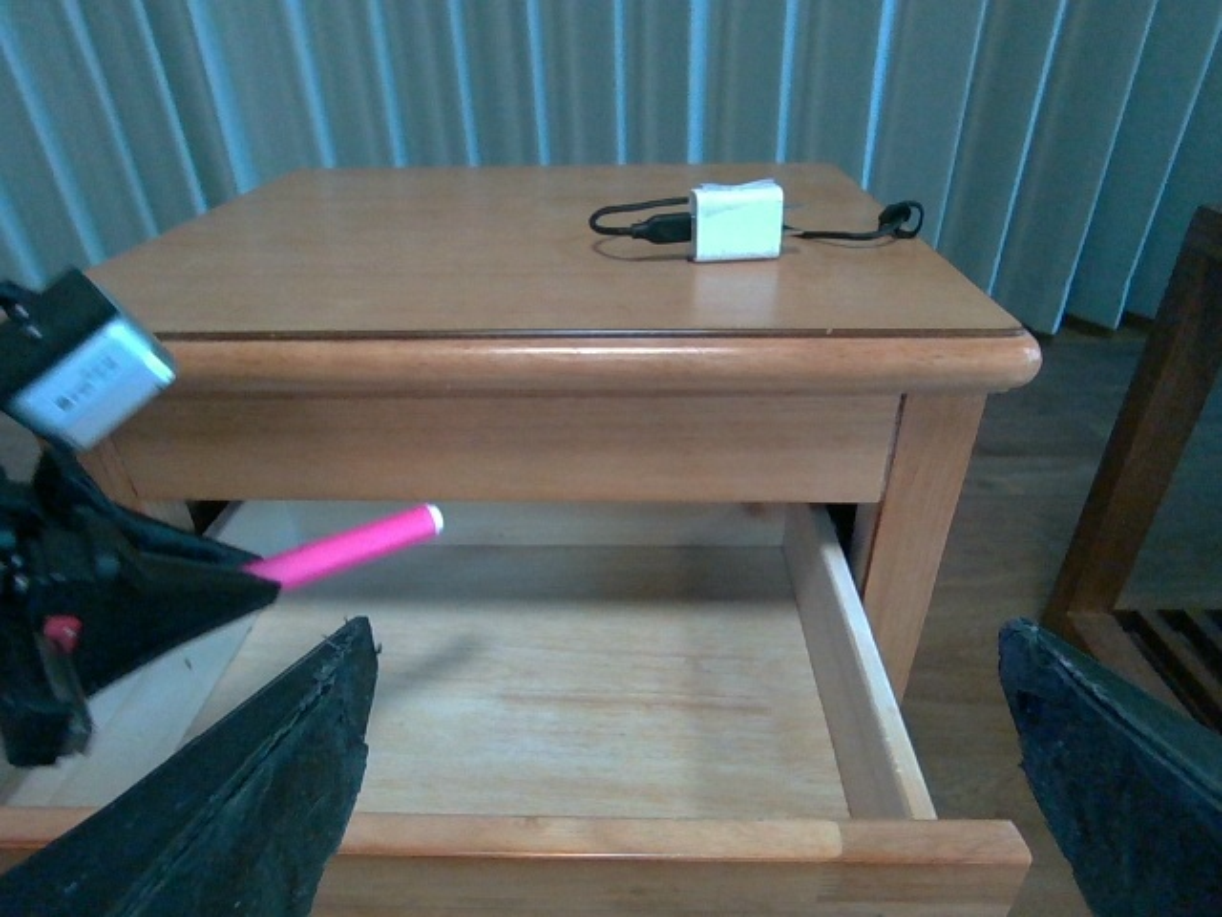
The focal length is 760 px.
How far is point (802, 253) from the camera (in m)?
0.416
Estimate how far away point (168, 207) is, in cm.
137.8
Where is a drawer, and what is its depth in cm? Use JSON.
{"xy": [575, 835], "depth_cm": 23.1}
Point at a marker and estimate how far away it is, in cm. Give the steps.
Location: (346, 547)
Edge pixels: (262, 578), (442, 518)
Apparent size = sqrt((442 - 262)^2 + (578 - 518)^2) = 190 px
Physical size: about 7.7 cm
Depth = focal length * physical size / apparent size = 760 * 7.7 / 190 = 30.8 cm
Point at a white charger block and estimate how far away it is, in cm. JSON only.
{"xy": [736, 222], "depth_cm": 39.6}
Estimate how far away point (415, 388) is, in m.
0.333
